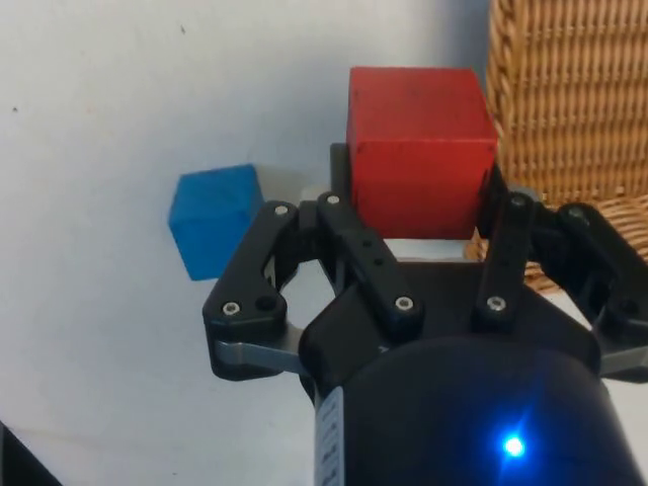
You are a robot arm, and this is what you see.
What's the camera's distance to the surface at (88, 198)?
40.6 centimetres

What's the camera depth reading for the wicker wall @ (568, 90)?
34.8 centimetres

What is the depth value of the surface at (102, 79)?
35.2 centimetres

